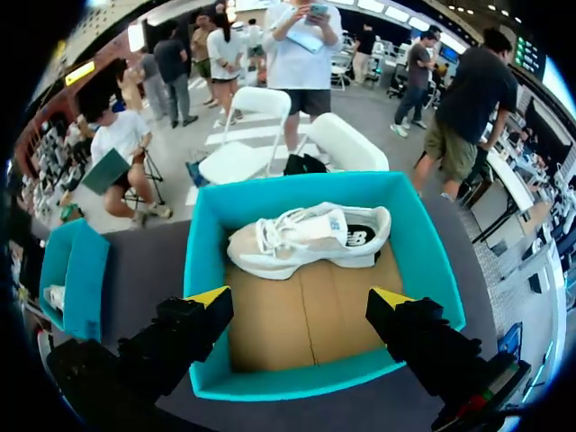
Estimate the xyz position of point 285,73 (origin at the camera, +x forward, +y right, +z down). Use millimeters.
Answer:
(826, -81, -833)

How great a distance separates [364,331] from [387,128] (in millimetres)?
2680

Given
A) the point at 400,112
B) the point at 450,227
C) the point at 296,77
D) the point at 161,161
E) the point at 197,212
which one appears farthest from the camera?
the point at 400,112

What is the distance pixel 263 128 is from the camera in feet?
6.69

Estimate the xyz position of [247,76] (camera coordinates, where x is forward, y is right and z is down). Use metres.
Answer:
(2.591, -0.963, -2.634)

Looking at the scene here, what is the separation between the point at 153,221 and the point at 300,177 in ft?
5.28

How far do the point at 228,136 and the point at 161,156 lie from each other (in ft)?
3.03

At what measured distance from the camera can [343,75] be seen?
3220mm

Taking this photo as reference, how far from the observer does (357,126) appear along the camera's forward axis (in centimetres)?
215.9

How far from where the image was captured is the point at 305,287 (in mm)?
336

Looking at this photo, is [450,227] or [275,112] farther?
[275,112]

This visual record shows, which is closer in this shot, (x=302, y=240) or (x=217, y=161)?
(x=302, y=240)

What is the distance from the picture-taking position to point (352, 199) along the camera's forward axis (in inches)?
14.37

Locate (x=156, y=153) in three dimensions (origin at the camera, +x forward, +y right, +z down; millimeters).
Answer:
(1853, -1906, -899)

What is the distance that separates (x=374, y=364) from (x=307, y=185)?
0.29m

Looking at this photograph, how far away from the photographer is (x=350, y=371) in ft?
0.60

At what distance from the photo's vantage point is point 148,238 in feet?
1.23

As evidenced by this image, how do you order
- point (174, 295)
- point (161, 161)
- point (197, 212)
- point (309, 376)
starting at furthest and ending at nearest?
point (161, 161) > point (174, 295) > point (197, 212) > point (309, 376)

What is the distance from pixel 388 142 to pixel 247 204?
225.3cm

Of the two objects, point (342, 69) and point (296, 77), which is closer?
point (296, 77)

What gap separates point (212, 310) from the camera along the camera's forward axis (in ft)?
0.28

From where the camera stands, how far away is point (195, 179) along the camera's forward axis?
1.38 meters

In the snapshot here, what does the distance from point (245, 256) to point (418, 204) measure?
1.009 feet
